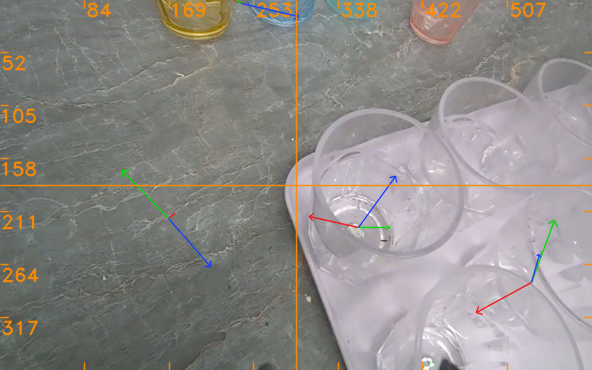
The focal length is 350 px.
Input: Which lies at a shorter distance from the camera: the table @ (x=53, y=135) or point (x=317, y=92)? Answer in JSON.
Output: {"answer": "table @ (x=53, y=135)"}
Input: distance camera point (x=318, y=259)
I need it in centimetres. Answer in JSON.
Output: {"answer_cm": 24.3}
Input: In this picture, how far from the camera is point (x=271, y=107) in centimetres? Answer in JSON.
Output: {"answer_cm": 30.9}
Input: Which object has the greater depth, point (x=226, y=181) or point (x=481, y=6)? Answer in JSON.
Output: {"answer": "point (x=481, y=6)"}
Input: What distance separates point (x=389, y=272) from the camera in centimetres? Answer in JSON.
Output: {"answer_cm": 24.7}
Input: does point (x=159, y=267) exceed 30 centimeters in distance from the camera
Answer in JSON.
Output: {"answer": false}
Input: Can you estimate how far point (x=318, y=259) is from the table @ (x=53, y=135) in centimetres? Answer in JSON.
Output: {"answer_cm": 20.3}
